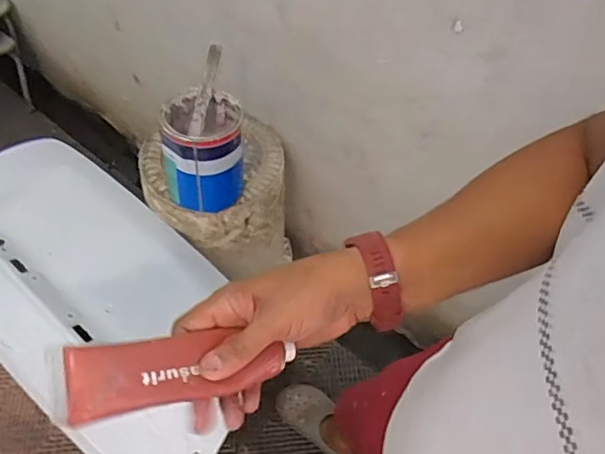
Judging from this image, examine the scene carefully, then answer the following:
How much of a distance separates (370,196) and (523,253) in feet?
2.803

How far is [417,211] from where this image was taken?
47.48 inches

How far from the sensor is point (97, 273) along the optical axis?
1.190 meters

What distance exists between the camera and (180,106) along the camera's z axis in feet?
3.627

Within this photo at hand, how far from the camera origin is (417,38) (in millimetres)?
833

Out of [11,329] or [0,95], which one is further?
[0,95]

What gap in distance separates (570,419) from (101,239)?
1.137 meters

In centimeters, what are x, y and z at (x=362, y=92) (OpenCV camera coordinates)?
(11.3, -25.1, 102.4)

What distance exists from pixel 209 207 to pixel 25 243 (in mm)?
429

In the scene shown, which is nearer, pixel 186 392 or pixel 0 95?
pixel 186 392

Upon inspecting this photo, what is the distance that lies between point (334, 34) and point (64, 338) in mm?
778

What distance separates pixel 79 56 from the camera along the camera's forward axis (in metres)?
1.737

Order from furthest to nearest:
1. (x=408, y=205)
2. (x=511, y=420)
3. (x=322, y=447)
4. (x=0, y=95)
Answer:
(x=0, y=95)
(x=322, y=447)
(x=408, y=205)
(x=511, y=420)

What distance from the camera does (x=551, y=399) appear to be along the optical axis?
28.1 centimetres

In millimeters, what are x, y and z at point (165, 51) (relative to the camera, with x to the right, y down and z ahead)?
(-349, -448, 1409)

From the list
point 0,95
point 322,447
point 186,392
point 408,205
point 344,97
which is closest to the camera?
point 186,392

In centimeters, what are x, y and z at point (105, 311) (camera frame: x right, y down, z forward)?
(-40.7, 17.5, 114.9)

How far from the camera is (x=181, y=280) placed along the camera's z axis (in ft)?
3.810

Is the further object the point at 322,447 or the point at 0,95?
the point at 0,95

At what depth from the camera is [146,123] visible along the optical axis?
1.734m

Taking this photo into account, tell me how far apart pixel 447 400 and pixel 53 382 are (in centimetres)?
87.5

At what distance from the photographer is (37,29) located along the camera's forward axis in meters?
1.802

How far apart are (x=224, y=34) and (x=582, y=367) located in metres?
1.080
